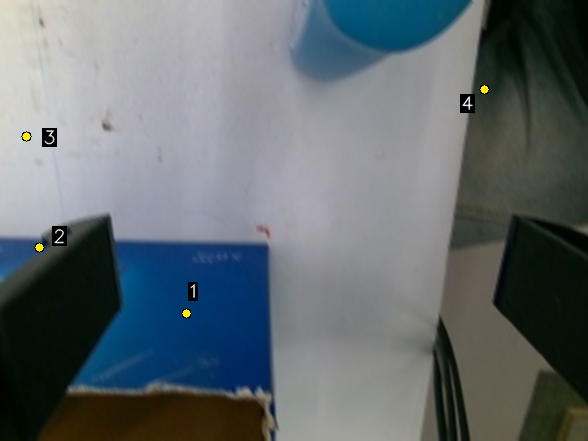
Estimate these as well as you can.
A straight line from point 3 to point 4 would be 41 centimetres long.
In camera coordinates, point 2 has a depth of 28 centimetres.
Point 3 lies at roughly 27 centimetres from the camera.
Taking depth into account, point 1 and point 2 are 15 centimetres apart.
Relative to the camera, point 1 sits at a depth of 20 centimetres.
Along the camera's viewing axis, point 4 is 40 centimetres out.
